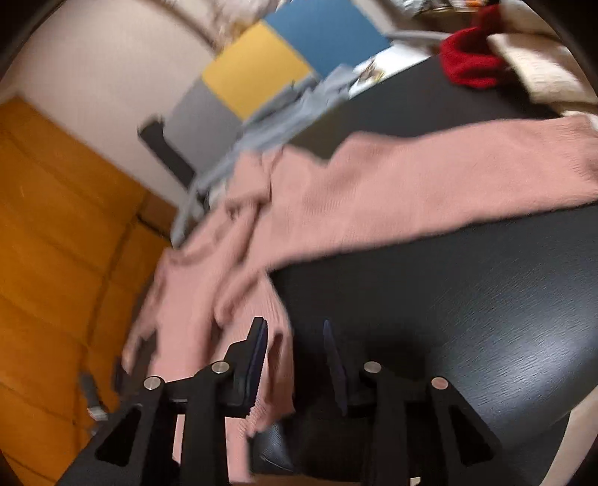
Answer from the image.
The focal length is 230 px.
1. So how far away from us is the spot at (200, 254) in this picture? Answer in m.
around 0.410 m
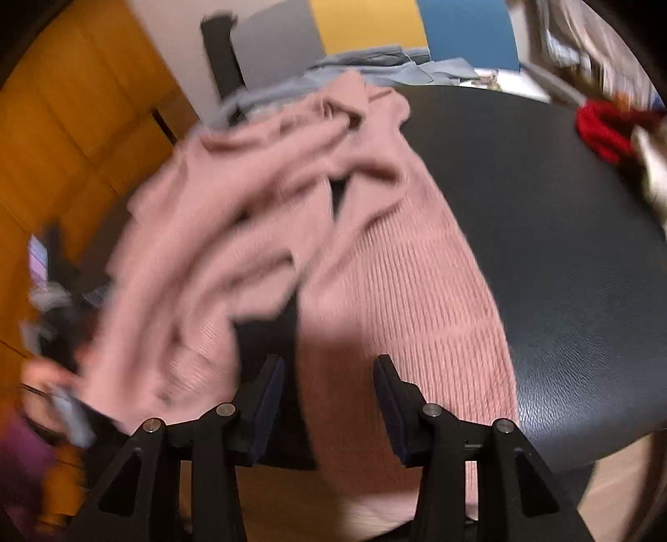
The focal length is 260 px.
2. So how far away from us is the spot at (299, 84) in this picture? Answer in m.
around 0.594 m
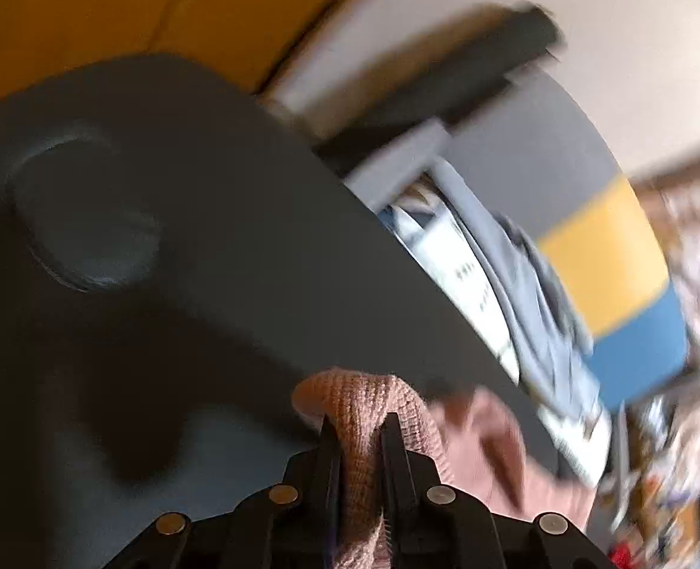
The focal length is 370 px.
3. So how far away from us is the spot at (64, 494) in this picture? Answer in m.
around 0.145 m
